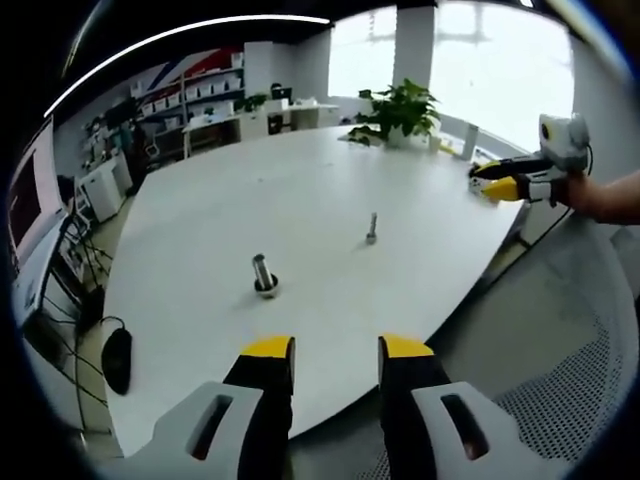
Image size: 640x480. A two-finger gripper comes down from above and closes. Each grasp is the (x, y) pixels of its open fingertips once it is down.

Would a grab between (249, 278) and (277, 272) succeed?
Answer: Yes

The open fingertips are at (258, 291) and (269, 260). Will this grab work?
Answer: Yes

